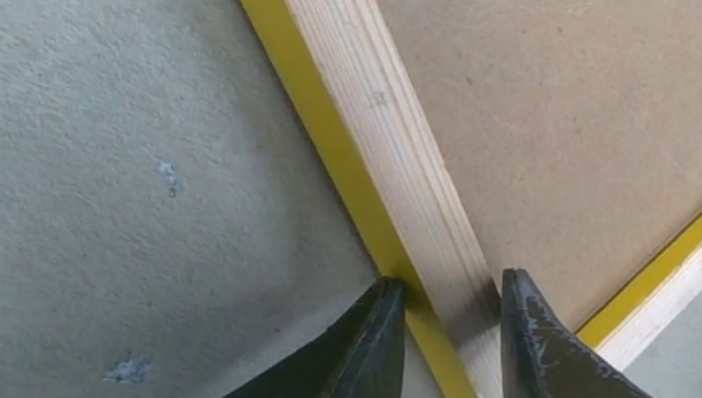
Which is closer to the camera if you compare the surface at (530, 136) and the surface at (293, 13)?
surface at (293, 13)
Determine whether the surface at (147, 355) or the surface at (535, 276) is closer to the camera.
surface at (147, 355)
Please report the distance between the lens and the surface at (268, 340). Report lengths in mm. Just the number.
152
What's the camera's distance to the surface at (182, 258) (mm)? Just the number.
139
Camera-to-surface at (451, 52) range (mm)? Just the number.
147
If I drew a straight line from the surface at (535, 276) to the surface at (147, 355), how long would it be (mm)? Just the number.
90
